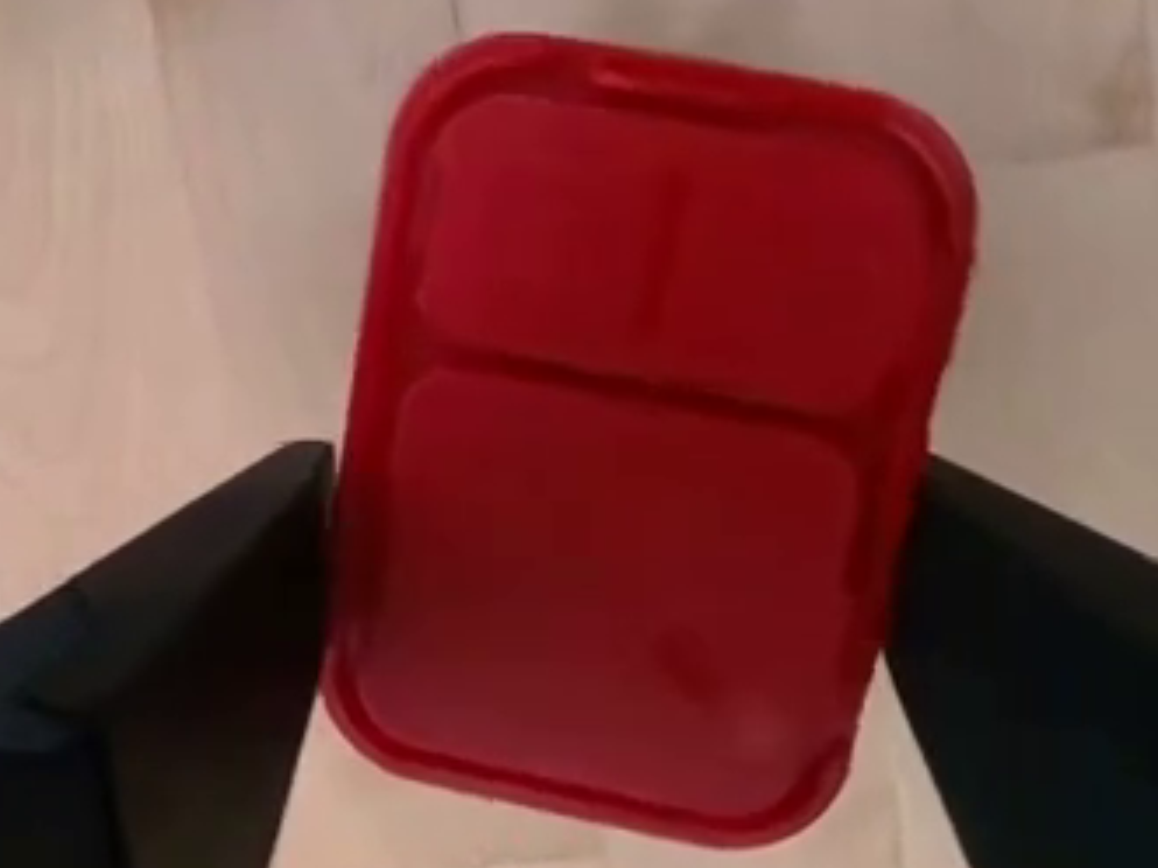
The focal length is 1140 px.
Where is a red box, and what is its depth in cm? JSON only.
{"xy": [641, 432], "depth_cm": 9.0}
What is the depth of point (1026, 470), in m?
0.17
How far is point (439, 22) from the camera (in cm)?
16.8
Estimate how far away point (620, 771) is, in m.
0.10
